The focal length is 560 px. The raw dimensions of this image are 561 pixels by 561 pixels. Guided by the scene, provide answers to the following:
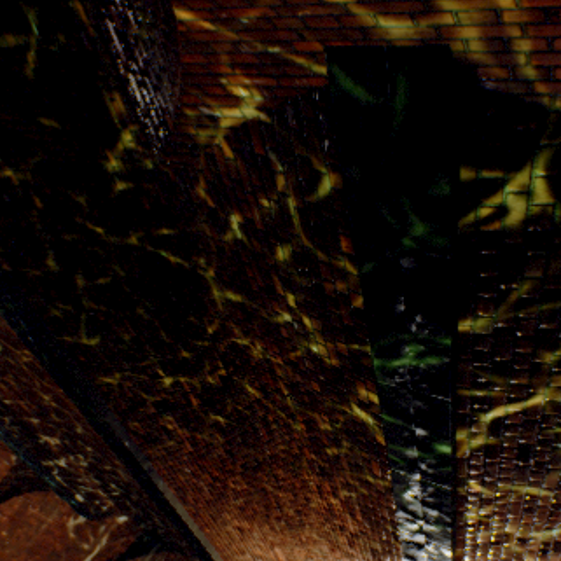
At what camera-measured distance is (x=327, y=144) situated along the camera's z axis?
3.16 m

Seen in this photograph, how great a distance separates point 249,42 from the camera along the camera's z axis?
9.10 feet

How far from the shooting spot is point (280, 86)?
3088 millimetres

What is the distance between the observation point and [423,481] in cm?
465

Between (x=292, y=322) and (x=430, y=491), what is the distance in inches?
77.1

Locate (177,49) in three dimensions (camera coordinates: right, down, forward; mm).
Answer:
(-523, -1161, 3142)

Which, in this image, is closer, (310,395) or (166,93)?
(166,93)

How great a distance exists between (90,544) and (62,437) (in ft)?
16.4

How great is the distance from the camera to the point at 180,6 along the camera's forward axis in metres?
2.56

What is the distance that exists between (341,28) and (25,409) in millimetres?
11081

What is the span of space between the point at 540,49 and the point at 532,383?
2220 mm

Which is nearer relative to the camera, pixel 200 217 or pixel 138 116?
pixel 138 116

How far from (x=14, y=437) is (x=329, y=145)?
472 inches

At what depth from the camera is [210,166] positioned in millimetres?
4105

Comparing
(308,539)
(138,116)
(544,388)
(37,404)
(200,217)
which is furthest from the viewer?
(37,404)

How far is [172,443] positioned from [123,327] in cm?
250

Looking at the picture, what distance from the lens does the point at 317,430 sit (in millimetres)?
5801

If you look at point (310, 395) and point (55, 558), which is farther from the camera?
point (55, 558)

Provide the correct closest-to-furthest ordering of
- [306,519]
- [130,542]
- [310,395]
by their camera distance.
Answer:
[310,395] → [306,519] → [130,542]

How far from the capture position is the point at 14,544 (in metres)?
16.1

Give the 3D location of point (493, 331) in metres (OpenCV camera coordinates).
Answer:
(1.33, 0.33, 3.41)

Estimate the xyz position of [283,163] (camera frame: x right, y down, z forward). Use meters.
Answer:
(0.03, -0.68, 3.53)

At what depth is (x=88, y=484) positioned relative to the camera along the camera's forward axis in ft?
43.9
